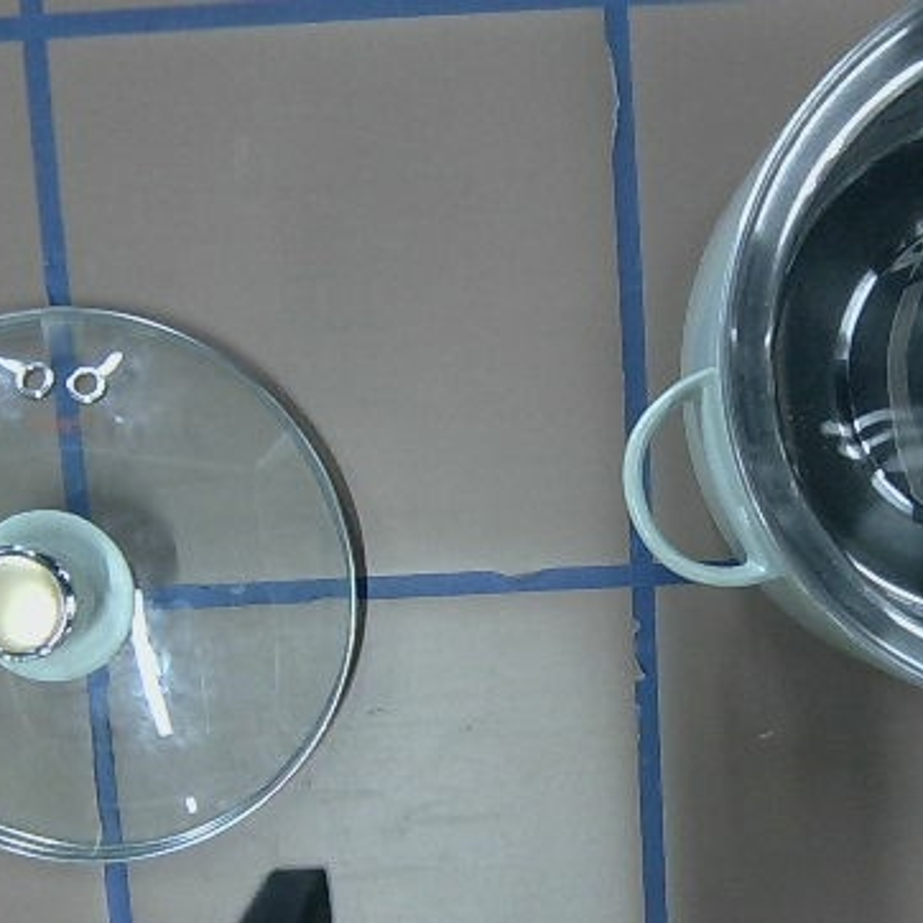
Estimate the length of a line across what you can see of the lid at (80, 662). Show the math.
True size ≈ 23.6 cm
Opposite edges: (80, 309), (80, 857)
Apparent size = 857 − 309 = 548 px
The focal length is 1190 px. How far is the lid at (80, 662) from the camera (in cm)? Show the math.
Distance from the camera = focal length × true size / apparent size = 1190 × 23.6 / 548 = 51.2 cm
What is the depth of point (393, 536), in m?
0.510
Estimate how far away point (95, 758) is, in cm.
52.1
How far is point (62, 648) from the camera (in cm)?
45.9
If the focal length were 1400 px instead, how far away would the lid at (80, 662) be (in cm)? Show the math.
Distance from the camera = focal length × true size / apparent size = 1400 × 23.6 / 548 = 60.3 cm
